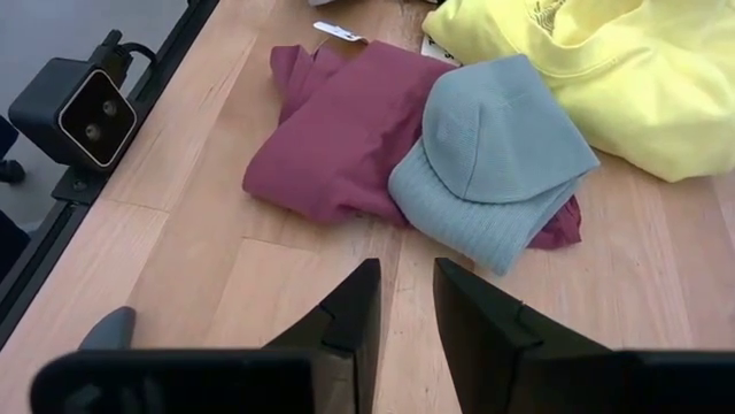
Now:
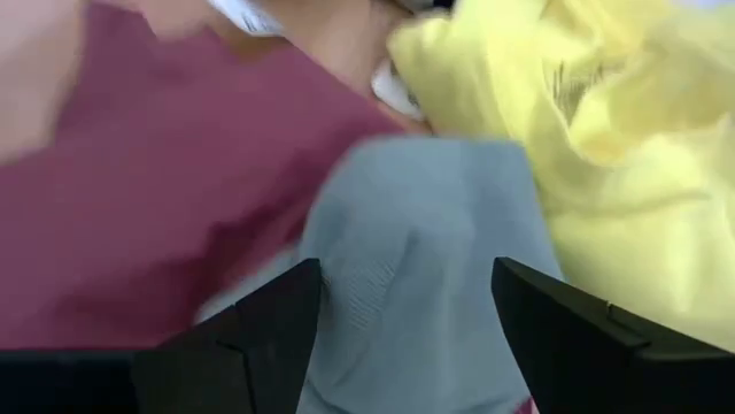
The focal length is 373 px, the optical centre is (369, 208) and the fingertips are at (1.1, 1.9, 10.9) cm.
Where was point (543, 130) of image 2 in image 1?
[536, 42]
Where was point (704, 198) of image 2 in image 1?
[645, 51]
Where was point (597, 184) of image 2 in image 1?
[577, 61]
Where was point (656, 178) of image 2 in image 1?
[611, 48]
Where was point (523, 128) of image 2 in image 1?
[523, 45]
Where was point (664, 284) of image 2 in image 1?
[637, 110]
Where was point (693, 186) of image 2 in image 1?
[635, 46]
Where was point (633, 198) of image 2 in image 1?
[602, 63]
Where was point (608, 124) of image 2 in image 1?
[575, 26]
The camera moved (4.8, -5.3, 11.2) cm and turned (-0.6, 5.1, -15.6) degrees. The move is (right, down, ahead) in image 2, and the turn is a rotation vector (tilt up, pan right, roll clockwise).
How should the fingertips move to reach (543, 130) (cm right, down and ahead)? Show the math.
Same point in image 1: (536, 42)
Lens distortion: small
With the camera's turn undone = (536, 42) rotated by (0.6, -5.1, 15.6) degrees = (536, 89)
Parallax in y = 89 - 130 = -41 px
Pixels from centre = 89 - 208 = -119 px
Depth = (focal length * move down - pixels from centre * move ahead) / parallax = (373 * (-5.3) - (-119) * 11.2) / (-41) = (-1976.9 - (-1332.8)) / (-41) = -644.1 / (-41) = 15.7 cm
Right of the camera = (x - centre x) * depth / focal length = (543 - 369) * 15.7 / 373 = 7.3 cm
Down from the camera = (y - centre y) * depth / focal length = (130 - 208) * 15.7 / 373 = -3.3 cm
Offset = (right, down, depth) - fingertips = (7.3, -3.3, 15.7) - (1.1, 1.9, 10.9) = (6.2, -5.2, 4.8) cm
Between the fingers? no
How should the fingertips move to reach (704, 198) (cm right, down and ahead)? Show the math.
Same point in image 1: (645, 51)
Lens distortion: small
With the camera's turn undone = (645, 51) rotated by (0.6, -5.1, 15.6) degrees = (628, 127)
Parallax in x = 628 - 704 = -76 px
Pixels from centre = 628 - 369 = 259 px
Depth = (focal length * move right - pixels from centre * move ahead) / parallax = (373 * 4.8 - 259 * 11.2) / (-76) = (1790.4 - 2900.8) / (-76) = -1110.4 / (-76) = 14.6 cm
Right of the camera ≈ 13.3 cm
Down from the camera ≈ -0.4 cm
Offset = (right, down, depth) - fingertips = (13.3, -0.4, 14.6) - (1.1, 1.9, 10.9) = (12.2, -2.3, 3.7) cm
Between the fingers? no
